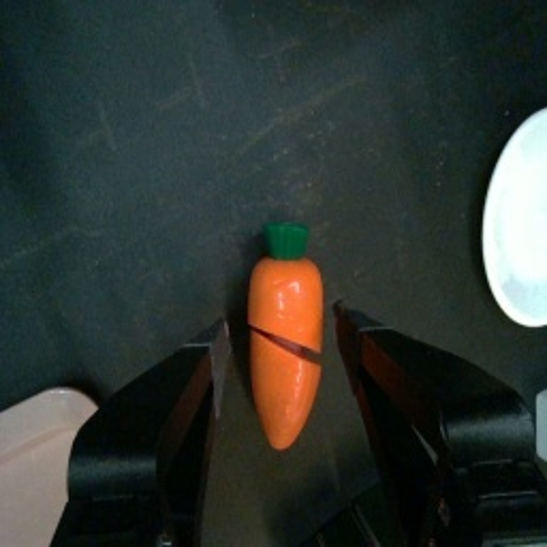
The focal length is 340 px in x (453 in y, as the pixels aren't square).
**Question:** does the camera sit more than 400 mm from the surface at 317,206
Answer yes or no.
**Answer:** no

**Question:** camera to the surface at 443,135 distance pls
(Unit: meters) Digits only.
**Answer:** 0.195

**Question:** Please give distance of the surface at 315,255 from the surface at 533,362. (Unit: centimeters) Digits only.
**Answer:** 17.7

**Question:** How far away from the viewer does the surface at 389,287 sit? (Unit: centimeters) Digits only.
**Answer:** 20.1

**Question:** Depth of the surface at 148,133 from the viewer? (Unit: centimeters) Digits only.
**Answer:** 16.1

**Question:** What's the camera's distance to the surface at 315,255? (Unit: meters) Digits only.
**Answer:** 0.187

